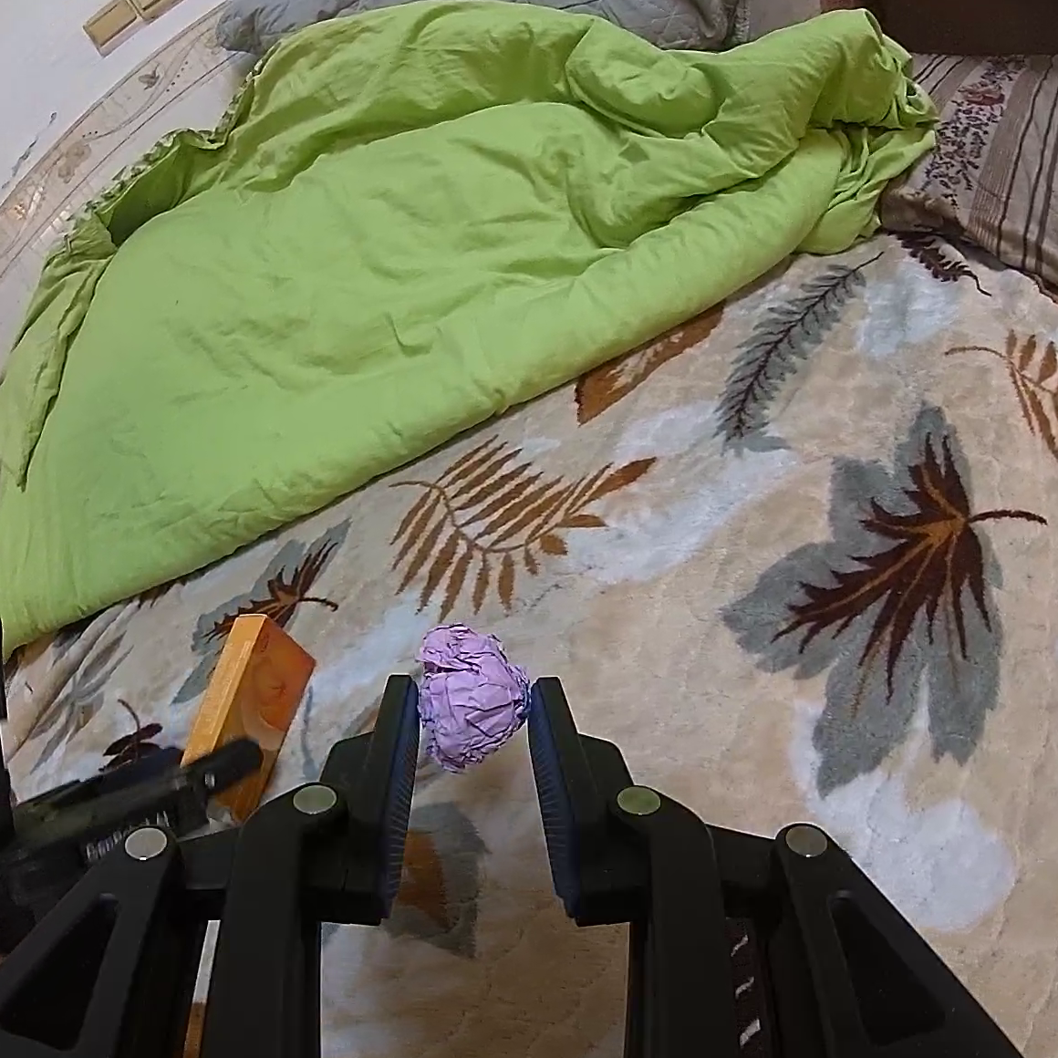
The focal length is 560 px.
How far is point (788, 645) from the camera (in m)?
0.179
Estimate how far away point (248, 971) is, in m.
0.043
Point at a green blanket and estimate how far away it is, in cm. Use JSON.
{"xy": [434, 211], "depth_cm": 43.2}
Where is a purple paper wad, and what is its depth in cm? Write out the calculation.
Location: (470, 689)
Endpoints: (419, 698), (527, 698)
Size in the image = 527 - 419 = 108 px
Real size ≈ 2.3 cm
Depth = focal length · real size / size in the image = 560 · 2.3 / 108 = 11.9 cm
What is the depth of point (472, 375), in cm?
37.3
